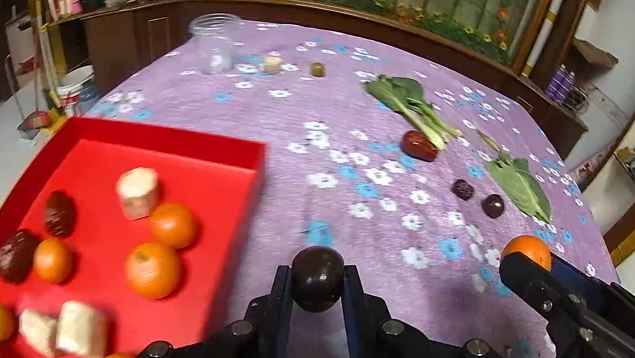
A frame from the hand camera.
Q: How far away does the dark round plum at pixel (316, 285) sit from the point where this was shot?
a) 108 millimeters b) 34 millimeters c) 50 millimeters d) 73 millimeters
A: a
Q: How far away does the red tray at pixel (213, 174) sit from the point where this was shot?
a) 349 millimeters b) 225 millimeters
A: b
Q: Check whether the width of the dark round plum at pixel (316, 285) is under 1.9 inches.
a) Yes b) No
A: a
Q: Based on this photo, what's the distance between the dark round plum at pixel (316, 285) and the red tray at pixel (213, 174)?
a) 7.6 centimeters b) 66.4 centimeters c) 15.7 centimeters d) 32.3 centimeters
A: c
